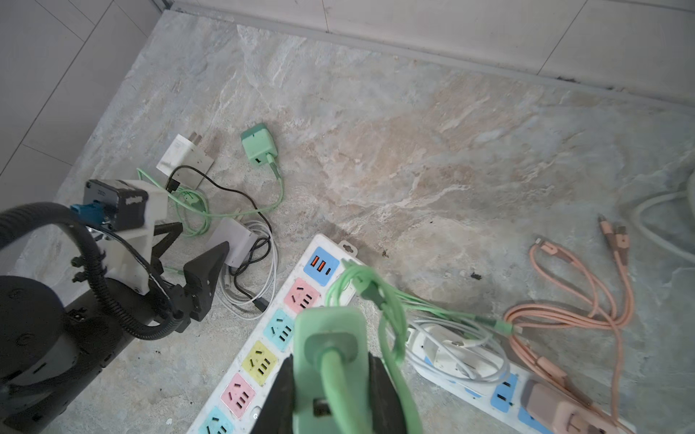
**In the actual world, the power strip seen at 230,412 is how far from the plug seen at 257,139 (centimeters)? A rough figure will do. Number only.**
33

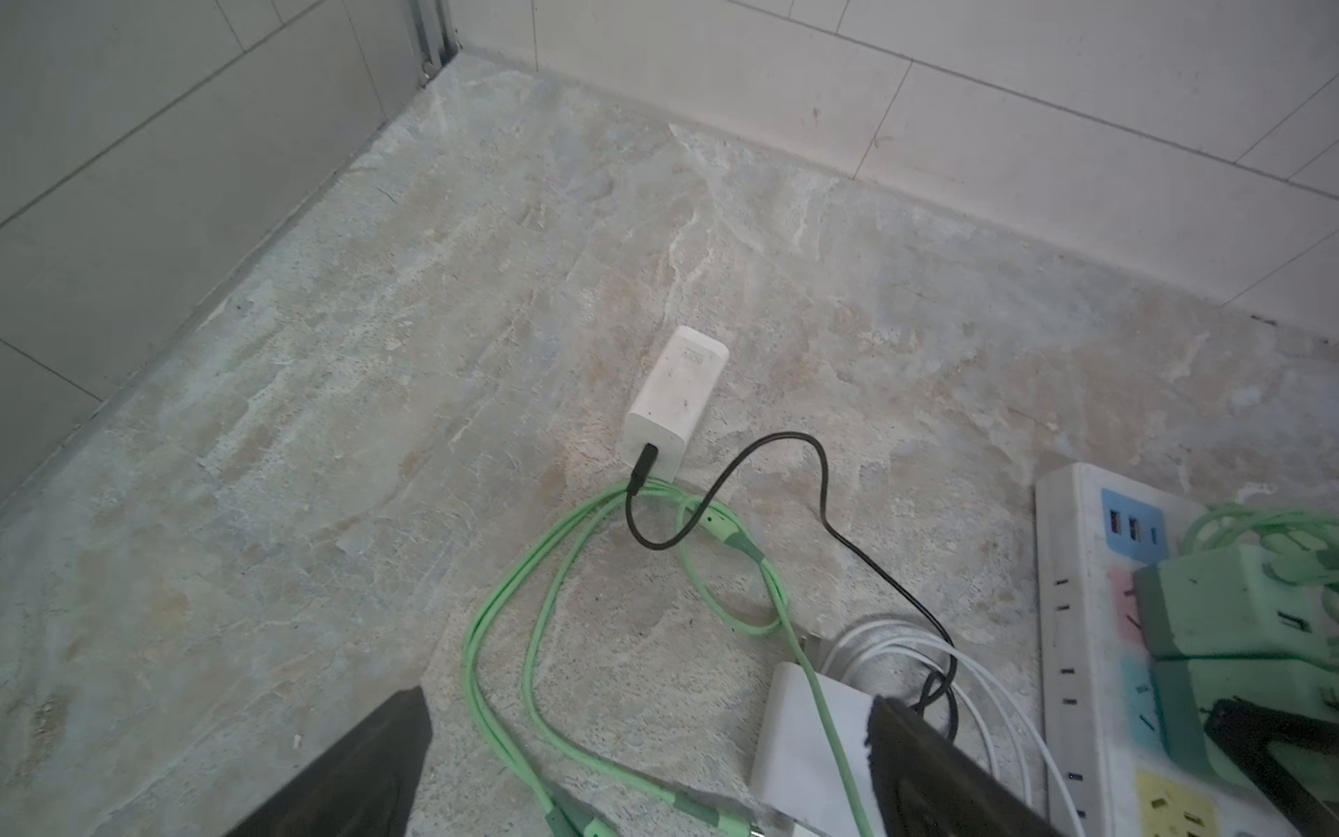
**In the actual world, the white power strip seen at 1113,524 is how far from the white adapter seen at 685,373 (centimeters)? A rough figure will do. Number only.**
24

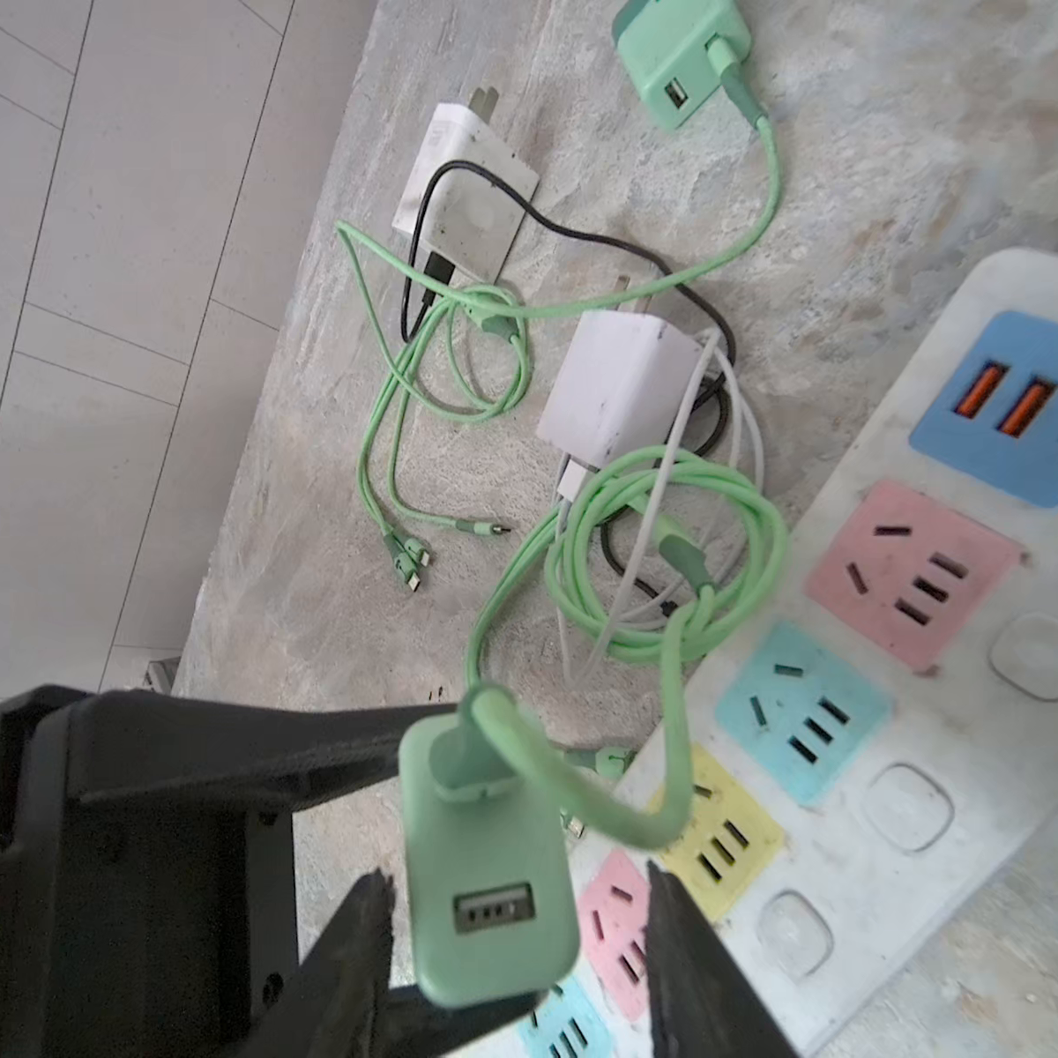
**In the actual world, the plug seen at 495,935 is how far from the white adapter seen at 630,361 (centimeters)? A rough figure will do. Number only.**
17

